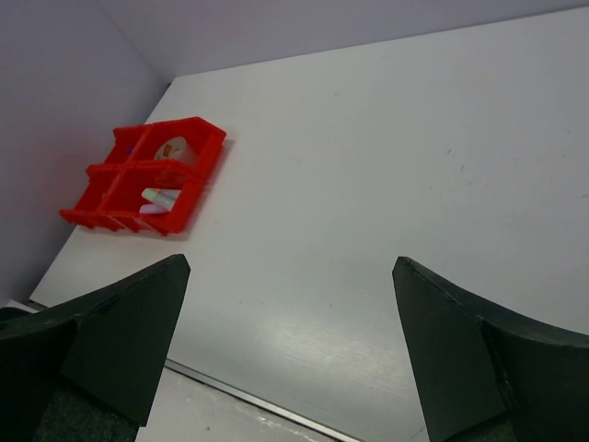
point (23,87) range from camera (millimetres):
789
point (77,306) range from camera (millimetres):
92
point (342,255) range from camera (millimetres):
518
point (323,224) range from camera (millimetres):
561
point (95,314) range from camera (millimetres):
86
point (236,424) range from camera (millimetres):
448
